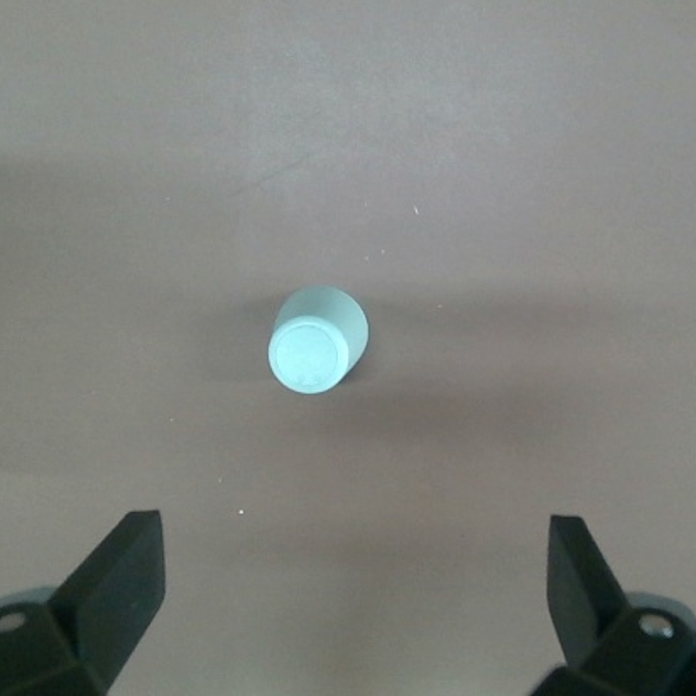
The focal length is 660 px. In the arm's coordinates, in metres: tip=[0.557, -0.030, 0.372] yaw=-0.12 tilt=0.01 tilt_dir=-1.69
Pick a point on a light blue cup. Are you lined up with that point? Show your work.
Light blue cup: at (321, 325)
Spot straight below the gripper: (388, 307)
Error right in the image ≈ -0.045 m
Error up in the image ≈ 0.002 m
Image right, in the arm's axes = (cos(yaw), sin(yaw)) = (cos(-0.12), sin(-0.12)) = (0.993, -0.120)
Image up, in the arm's axes = (-sin(yaw), cos(yaw)) = (0.120, 0.993)
Move = error right * image right + error up * image up = -0.045 * (0.993, -0.120) + 0.002 * (0.120, 0.993) = (-0.044, 0.007) m
New position = tip + move = (0.557, -0.030) + (-0.044, 0.007) = (0.513, -0.023) m
Length of the move = sqrt((-0.044)^2 + 0.007^2) = 0.045 m
Lined up (within 0.02 m)? 0.045 >= 0.02, so no
